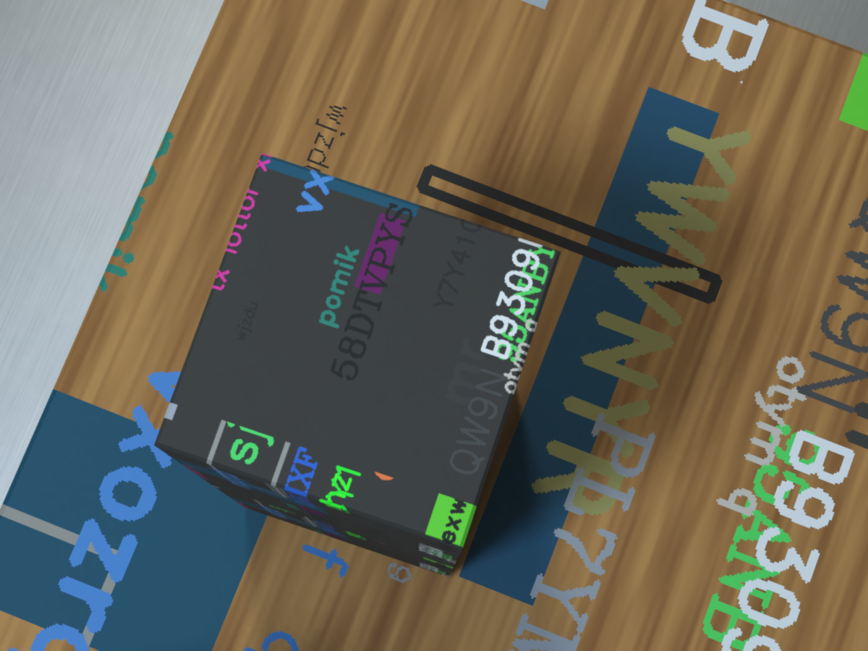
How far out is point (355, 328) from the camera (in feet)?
1.221

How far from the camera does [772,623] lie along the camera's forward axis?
0.552 meters

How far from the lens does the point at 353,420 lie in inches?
14.51

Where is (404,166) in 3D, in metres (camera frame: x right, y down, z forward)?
(-0.010, -0.055, 0.579)

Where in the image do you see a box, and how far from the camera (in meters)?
[356,363], 0.371 meters

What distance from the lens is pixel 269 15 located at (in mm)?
589

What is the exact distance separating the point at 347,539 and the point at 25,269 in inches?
37.46

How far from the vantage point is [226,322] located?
1.221 ft

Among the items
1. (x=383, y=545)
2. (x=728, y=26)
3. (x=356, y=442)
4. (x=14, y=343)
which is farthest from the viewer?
(x=14, y=343)

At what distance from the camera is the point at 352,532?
46.6 cm

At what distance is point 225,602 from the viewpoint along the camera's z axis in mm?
552

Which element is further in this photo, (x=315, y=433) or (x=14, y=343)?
(x=14, y=343)

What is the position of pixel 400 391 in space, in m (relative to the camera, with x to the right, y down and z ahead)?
(-0.007, 0.015, 0.370)

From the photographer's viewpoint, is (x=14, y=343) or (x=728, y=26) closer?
(x=728, y=26)

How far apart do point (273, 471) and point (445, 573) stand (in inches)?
7.08

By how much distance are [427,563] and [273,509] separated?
0.049 m

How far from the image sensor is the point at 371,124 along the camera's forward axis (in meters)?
0.582

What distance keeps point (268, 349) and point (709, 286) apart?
24.1 centimetres
